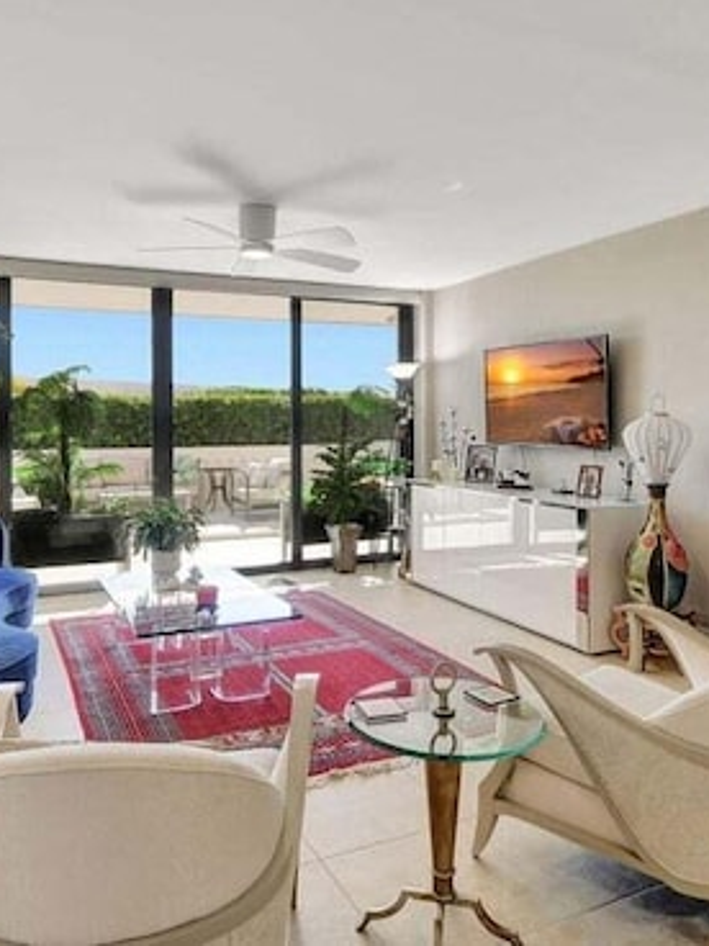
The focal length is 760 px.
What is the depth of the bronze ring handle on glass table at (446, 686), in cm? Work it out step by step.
Edge pixels: (446, 660), (438, 717)
Actual size ≈ 16.0 cm
Size in pixels = √((446 - 438)² + (717 - 660)²) = 58 px
Depth = focal length · actual size / size in pixels = 760 · 16.0 / 58 = 209.7 cm
